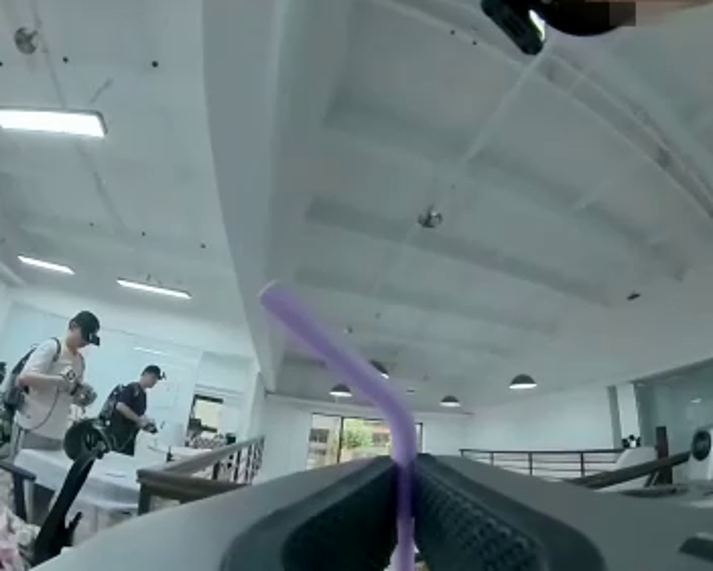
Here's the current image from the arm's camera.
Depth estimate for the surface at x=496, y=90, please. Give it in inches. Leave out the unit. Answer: 82.0
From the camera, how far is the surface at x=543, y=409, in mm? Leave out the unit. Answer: 5296
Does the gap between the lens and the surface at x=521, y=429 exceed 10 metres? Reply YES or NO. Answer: NO
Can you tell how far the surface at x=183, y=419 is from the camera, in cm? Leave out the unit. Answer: 449.6
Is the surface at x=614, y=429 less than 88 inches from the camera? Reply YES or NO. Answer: NO
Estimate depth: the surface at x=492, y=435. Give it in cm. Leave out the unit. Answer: 583.5
